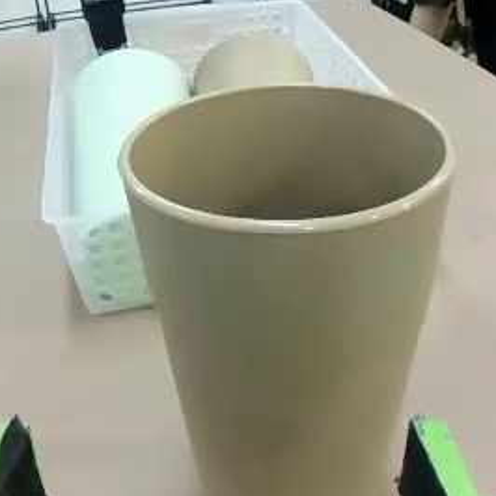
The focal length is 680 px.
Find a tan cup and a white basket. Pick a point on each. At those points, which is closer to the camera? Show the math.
Tan cup: pixel (276, 312), depth ≈ 14.8 cm
White basket: pixel (99, 241), depth ≈ 33.2 cm
Comparison: 14.8 < 33.2
Closer: tan cup
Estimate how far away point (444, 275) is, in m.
0.376
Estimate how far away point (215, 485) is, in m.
0.212
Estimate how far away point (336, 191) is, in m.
0.210
